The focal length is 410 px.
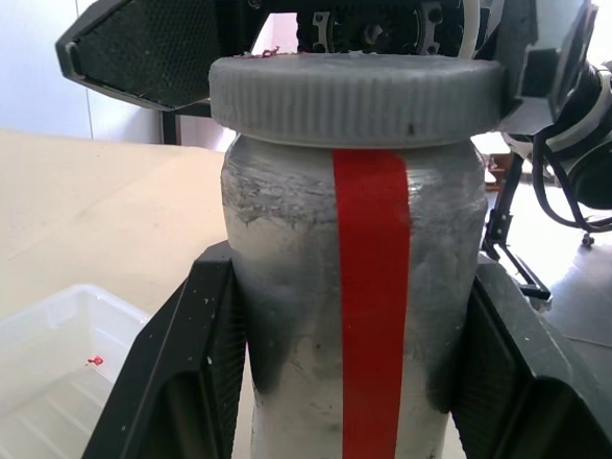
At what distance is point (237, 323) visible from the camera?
77 millimetres

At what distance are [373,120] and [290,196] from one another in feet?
0.053

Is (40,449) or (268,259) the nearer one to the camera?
(268,259)

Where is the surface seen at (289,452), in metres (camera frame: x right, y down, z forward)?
(-0.003, 0.044, 0.081)

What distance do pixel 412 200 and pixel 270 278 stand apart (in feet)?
0.084

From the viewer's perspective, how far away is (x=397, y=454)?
0.077 metres

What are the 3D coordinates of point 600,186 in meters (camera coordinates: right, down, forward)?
(0.198, -0.029, 0.270)

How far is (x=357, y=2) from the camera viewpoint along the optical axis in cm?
11.6

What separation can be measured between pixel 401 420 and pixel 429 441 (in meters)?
0.012

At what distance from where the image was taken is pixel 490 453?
2.53 inches

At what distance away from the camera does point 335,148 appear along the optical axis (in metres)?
0.059

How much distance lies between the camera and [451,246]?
63 mm

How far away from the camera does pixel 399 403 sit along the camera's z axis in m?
0.072

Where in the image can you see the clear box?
(48, 380)

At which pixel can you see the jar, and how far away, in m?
[356, 317], 0.064 m

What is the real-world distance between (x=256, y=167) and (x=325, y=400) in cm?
4.2

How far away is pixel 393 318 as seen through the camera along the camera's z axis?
64 millimetres

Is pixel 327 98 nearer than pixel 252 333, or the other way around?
pixel 327 98
